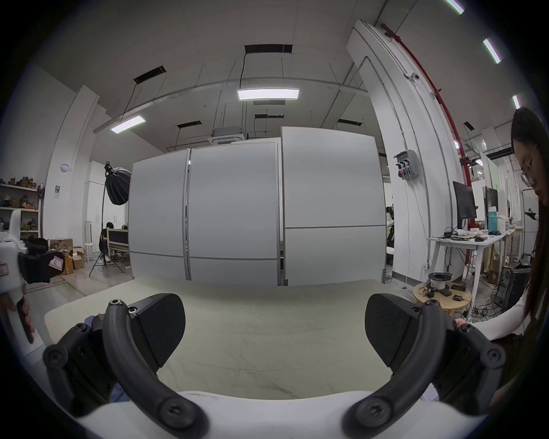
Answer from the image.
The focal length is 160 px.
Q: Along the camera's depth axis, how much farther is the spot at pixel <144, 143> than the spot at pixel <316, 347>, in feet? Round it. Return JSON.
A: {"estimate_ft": 18}
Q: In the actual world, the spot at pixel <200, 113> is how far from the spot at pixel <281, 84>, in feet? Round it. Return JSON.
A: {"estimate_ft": 12}
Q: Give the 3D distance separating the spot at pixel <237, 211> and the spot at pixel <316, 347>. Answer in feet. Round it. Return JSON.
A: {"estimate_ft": 4}
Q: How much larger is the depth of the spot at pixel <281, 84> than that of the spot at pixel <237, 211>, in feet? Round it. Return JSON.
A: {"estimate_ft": 6}
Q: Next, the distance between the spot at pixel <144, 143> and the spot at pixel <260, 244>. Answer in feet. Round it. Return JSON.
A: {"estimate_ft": 30}
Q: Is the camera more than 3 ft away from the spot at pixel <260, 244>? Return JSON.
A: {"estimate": true}
